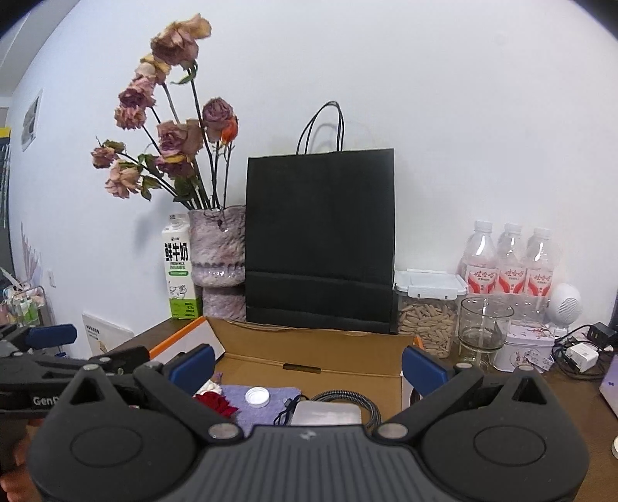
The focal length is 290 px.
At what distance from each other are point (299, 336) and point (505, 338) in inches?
12.84

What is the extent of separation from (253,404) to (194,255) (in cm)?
32.2

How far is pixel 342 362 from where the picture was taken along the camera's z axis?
410mm

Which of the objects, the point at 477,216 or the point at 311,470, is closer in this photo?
the point at 311,470

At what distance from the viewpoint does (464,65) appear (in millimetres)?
379

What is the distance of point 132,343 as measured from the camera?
0.487 m

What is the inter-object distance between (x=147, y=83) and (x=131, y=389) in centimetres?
48.4

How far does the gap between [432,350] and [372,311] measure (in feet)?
0.405

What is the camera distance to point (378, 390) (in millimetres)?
371

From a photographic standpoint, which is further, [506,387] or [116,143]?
[116,143]

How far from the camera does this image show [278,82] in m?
0.507

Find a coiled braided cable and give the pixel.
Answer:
(347, 397)

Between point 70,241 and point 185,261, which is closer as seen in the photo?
point 185,261

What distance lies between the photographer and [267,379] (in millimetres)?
401

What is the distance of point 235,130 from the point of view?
1.147 feet

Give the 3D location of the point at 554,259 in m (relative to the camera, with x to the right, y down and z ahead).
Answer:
(0.471, -0.037, 0.403)

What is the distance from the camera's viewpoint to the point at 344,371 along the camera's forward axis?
0.413 meters

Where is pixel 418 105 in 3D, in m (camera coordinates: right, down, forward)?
(0.202, -0.323, 0.440)
